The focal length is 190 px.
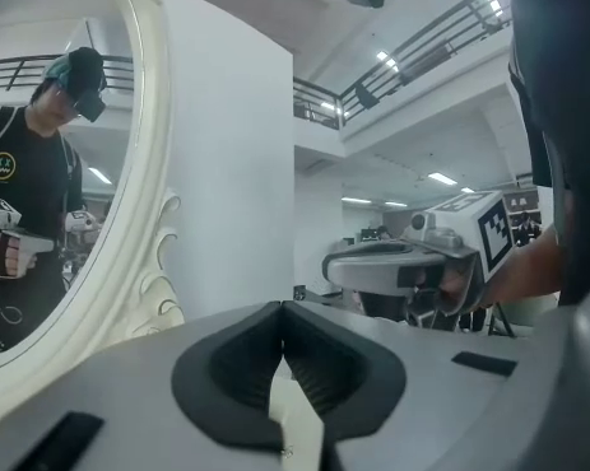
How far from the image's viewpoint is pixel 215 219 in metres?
0.562

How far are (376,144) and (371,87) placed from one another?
1189mm

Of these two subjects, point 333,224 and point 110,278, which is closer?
point 110,278

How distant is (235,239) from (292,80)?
0.812 m

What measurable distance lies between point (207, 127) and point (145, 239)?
47.3cm

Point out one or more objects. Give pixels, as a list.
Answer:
- oval mirror [148, 131]

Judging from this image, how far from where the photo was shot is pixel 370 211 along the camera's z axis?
5.645 meters

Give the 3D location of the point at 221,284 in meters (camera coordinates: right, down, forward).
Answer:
(-0.228, 0.158, 0.574)

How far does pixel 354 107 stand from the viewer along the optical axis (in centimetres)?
326.4

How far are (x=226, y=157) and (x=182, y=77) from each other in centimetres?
34.0

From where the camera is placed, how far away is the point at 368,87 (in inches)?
111.88

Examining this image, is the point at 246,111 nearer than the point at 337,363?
No

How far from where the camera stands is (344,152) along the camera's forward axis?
3327 millimetres

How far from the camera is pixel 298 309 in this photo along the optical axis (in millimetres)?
105

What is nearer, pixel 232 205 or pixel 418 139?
pixel 232 205

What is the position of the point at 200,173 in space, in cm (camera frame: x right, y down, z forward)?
(-28.7, -18.6, 52.3)

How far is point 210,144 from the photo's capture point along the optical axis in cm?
54.0

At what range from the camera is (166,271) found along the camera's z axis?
27.7cm
